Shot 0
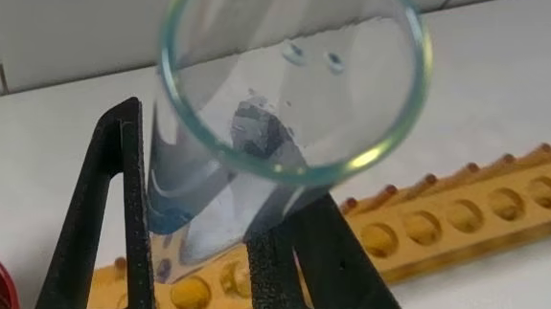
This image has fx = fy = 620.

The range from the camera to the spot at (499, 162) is 0.453 m.
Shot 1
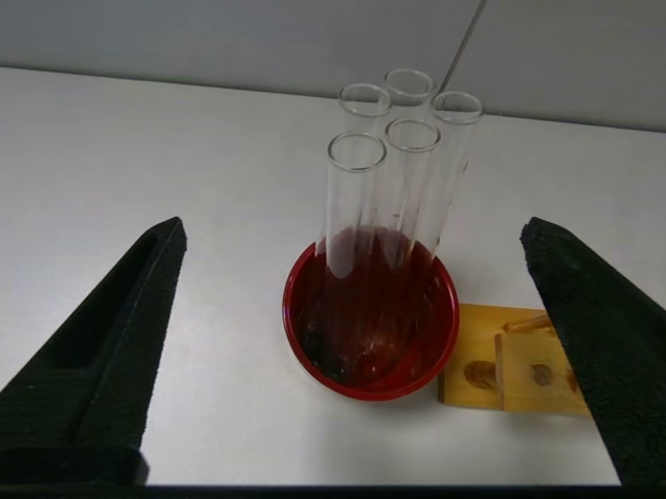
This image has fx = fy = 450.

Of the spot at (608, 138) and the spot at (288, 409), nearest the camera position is the spot at (288, 409).
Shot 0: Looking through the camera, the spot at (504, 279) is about 0.502 m away.
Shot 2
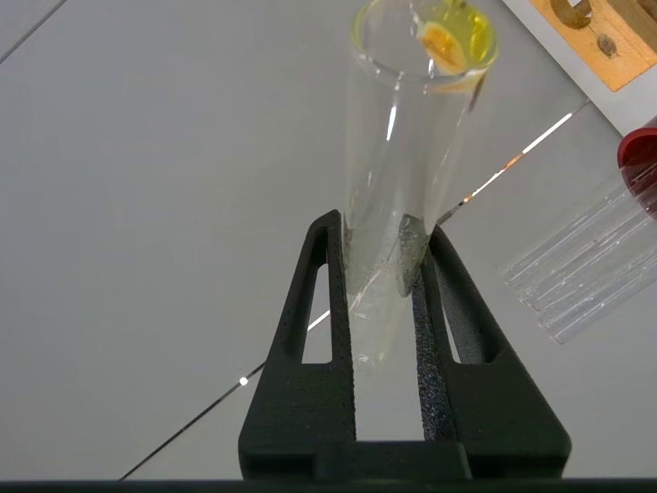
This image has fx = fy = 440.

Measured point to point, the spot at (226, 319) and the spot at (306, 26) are 0.282 m apart.
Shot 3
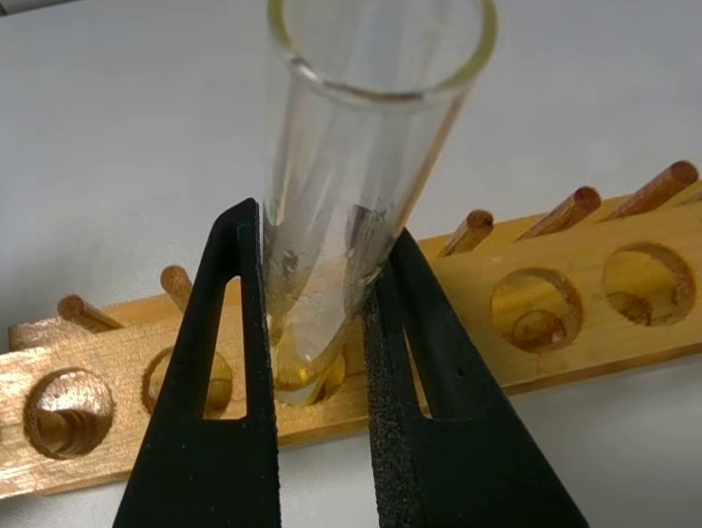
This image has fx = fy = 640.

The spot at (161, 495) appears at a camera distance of 0.072 m.
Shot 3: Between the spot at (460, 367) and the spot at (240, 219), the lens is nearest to the spot at (460, 367).
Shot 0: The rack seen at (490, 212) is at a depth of 0.419 m.
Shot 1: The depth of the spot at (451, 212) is 0.332 m.
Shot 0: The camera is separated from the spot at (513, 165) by 0.454 m.
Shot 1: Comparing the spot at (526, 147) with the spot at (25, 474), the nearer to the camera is the spot at (25, 474).
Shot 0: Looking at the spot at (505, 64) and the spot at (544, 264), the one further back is the spot at (505, 64).
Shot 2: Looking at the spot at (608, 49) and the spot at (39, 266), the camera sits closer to the spot at (608, 49).
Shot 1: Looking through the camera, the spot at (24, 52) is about 0.333 m away.
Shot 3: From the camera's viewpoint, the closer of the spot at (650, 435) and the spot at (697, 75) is the spot at (650, 435).
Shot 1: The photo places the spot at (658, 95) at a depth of 0.329 m.
